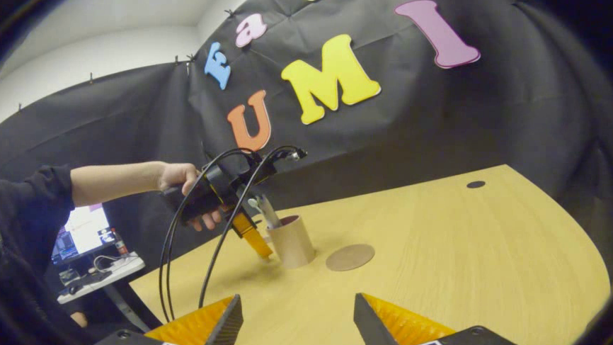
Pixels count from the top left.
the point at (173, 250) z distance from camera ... 116 centimeters
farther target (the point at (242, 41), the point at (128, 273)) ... the point at (242, 41)
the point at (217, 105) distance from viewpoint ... 126 centimeters
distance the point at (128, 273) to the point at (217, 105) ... 118 centimeters
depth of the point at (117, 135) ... 107 centimeters
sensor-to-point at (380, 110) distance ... 69 centimeters
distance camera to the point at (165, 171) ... 37 centimeters
